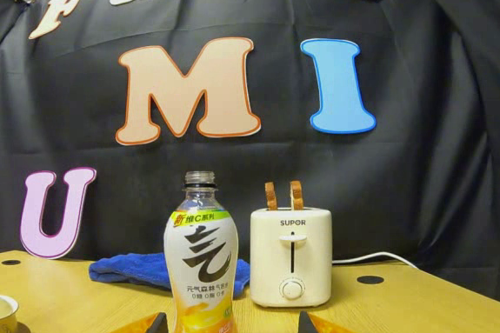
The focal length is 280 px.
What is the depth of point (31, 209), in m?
0.729
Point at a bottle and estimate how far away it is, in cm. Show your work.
Location: (202, 269)
Opposite edges: (168, 271), (235, 270)
Size in the image = √((235 - 168)² + (271 - 270)²) = 67 px
Actual size ≈ 5.7 cm
Depth = focal length · actual size / size in the image = 280 · 5.7 / 67 = 23.8 cm
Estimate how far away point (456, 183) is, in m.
0.561
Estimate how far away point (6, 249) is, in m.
0.746
